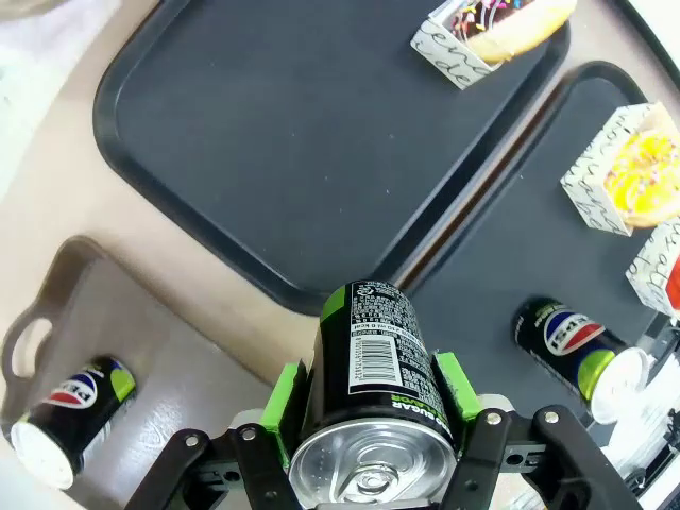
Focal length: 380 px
The actual distance between the spot at (x=553, y=15) and the spot at (x=191, y=165) is close to 0.249 m.
The photo places the spot at (x=553, y=15) at a depth of 0.155 m.
Seen from the camera, of the spot at (x=128, y=436) and the spot at (x=191, y=165) the further one is the spot at (x=128, y=436).
